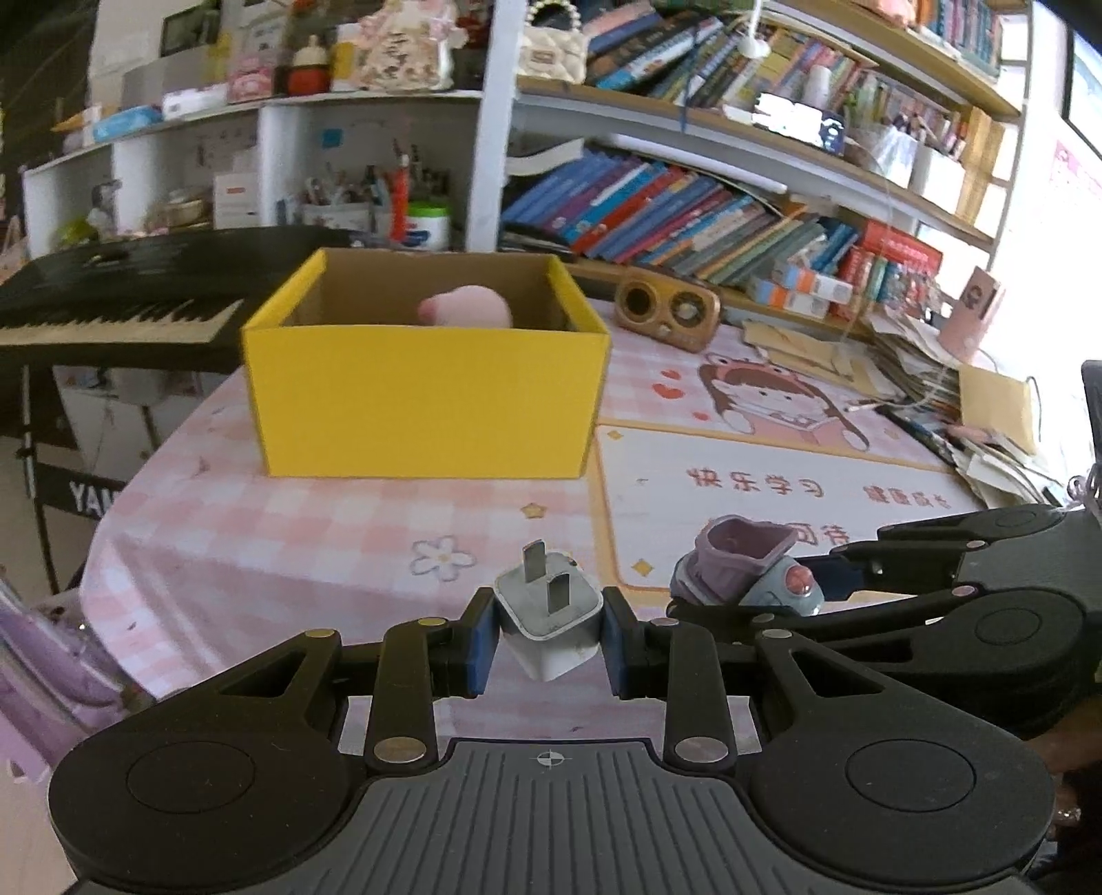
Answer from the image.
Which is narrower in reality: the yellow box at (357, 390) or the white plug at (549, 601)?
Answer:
The white plug.
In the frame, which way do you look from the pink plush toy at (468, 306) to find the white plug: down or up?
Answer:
Down.
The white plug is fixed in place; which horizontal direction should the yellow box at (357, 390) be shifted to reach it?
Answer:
Right.
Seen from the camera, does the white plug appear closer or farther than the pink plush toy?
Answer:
Closer.
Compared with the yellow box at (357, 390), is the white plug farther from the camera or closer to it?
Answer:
Closer.
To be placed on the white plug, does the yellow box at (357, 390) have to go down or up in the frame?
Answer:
Down.
